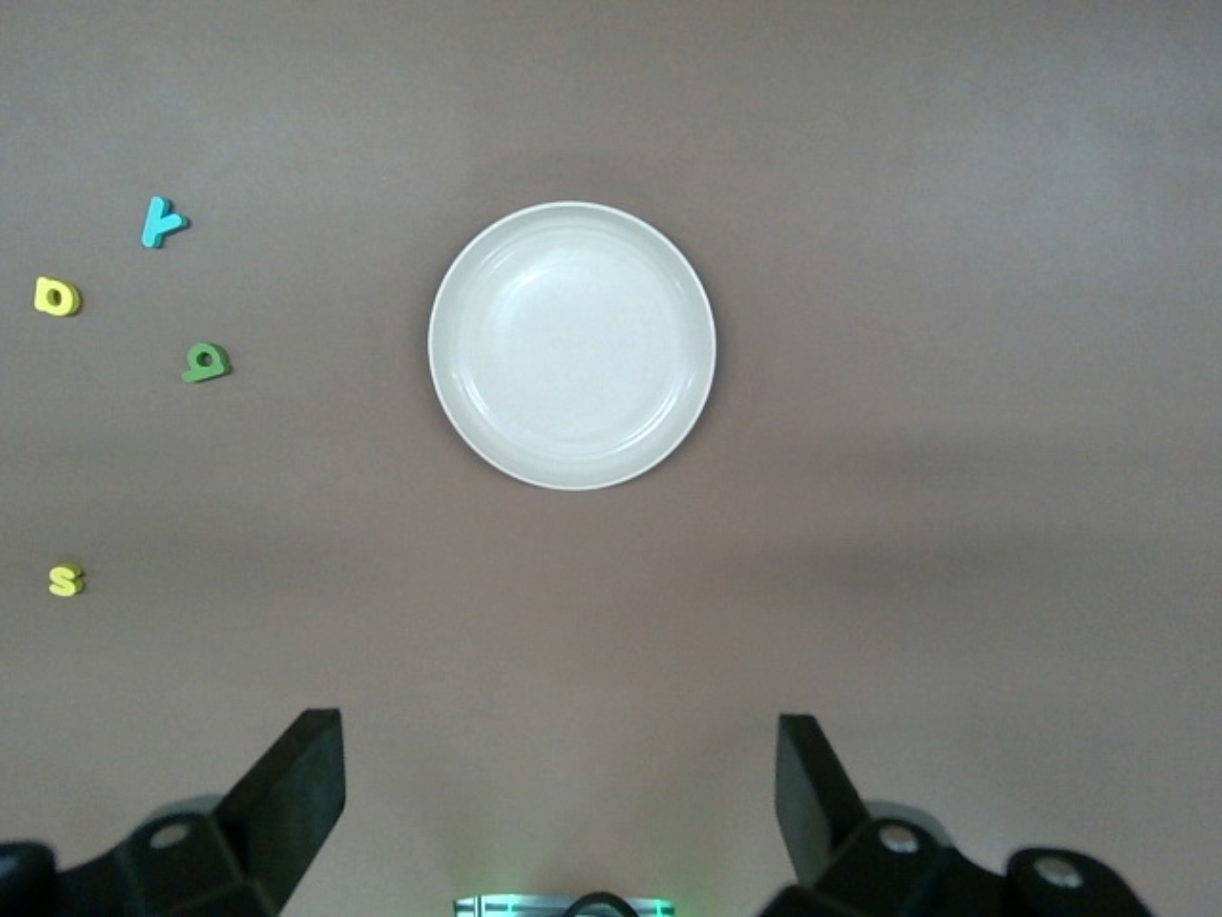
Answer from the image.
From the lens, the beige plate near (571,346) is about 52.9 cm away.
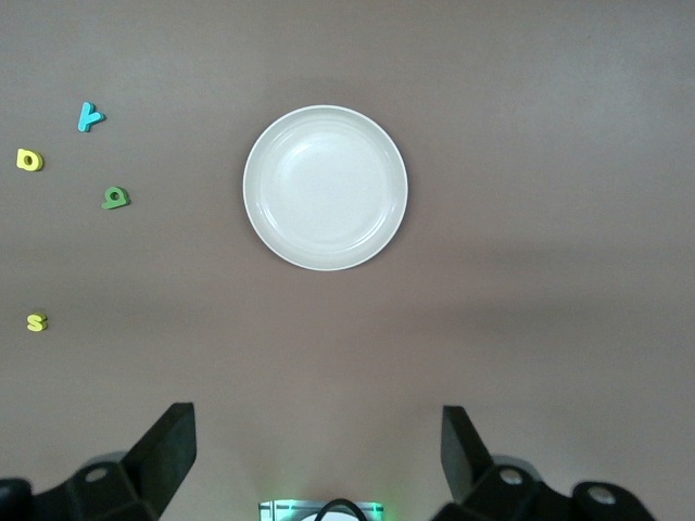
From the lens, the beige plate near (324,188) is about 52.5 cm away.
